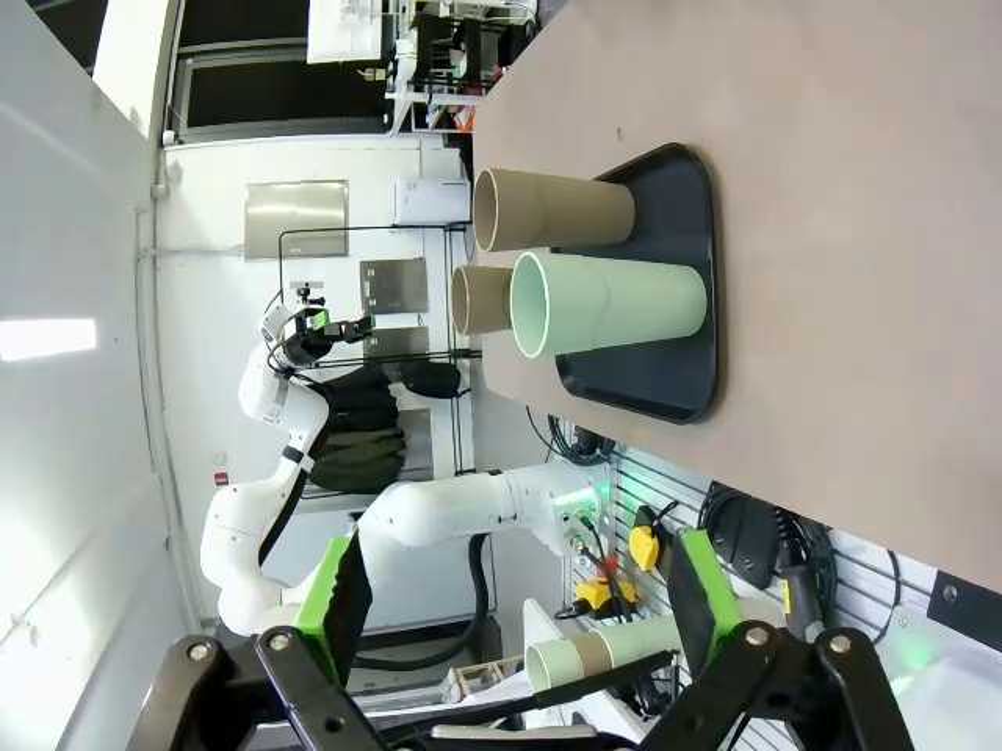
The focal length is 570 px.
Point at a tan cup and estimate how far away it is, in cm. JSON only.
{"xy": [523, 210], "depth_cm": 51.9}
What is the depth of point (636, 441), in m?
0.618
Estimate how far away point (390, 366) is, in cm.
417.1
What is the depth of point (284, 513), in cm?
101.2
